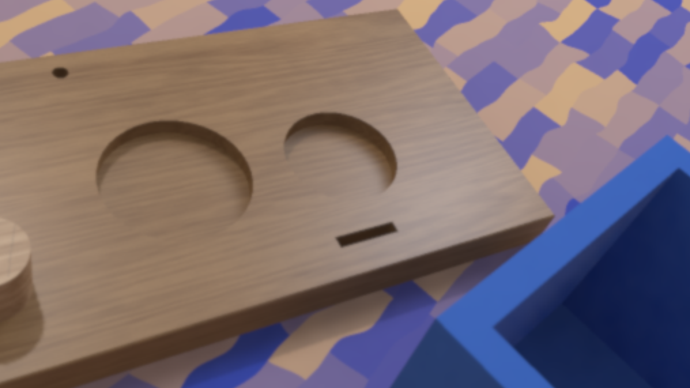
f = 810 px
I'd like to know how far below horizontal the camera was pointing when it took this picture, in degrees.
48 deg
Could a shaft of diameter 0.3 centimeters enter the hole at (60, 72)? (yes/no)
yes
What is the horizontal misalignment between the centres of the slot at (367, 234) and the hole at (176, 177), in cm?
6.4 centimeters
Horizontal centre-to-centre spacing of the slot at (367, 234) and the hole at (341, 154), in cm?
3.4 centimeters
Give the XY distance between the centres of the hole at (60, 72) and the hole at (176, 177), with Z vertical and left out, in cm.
5.9 centimeters
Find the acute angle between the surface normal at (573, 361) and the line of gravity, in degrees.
0 deg
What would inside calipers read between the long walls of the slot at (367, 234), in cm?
0.4 centimeters
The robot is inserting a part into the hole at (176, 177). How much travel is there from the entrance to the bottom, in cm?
0.6 centimeters
